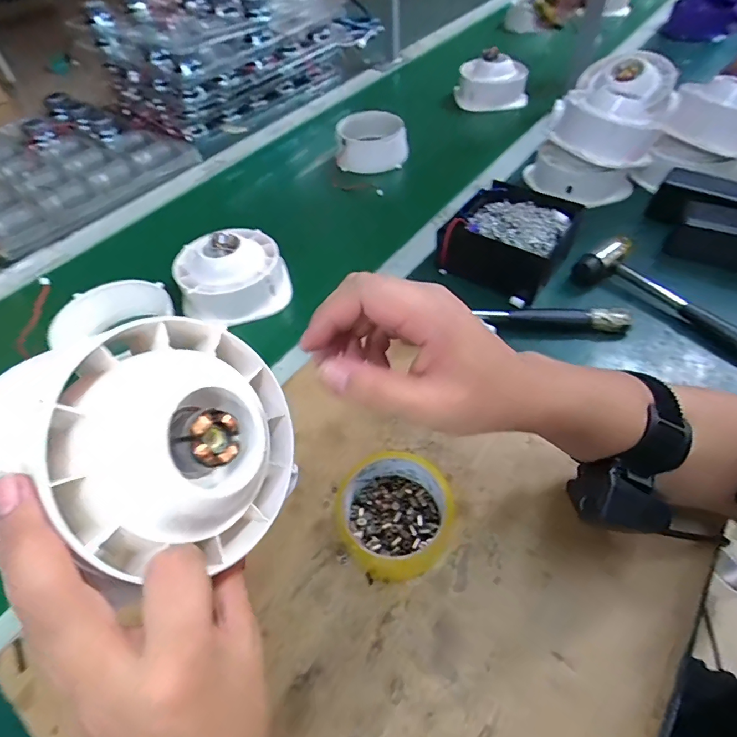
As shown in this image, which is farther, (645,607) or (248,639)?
(645,607)

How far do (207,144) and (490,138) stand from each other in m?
0.578

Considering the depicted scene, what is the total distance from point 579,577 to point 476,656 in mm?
101

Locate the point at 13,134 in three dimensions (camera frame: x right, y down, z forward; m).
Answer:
(-0.694, -0.456, 0.853)

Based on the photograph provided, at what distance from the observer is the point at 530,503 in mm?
377

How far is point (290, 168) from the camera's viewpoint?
3.728 feet

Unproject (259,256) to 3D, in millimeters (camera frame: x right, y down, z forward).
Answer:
(-141, -146, 567)

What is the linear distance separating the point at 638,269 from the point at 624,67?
1.149 ft

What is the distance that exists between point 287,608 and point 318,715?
7.2 centimetres

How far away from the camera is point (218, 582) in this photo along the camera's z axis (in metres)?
0.225

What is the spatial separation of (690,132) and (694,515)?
533mm

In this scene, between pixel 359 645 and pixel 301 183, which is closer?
pixel 359 645

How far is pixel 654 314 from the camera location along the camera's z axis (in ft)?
1.662

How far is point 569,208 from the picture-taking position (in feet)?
1.764

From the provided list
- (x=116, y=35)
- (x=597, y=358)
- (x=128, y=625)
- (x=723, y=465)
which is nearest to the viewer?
(x=128, y=625)

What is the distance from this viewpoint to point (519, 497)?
38.2 cm

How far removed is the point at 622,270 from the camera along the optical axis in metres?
0.526

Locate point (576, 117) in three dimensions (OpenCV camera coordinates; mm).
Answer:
(285, -344, 599)

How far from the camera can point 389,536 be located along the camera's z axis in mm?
355

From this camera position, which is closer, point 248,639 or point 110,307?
point 248,639

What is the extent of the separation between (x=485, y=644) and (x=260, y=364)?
258mm

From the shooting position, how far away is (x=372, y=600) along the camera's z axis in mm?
339

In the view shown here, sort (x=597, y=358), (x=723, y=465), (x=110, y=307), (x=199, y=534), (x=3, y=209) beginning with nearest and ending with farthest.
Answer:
(x=199, y=534)
(x=723, y=465)
(x=597, y=358)
(x=110, y=307)
(x=3, y=209)
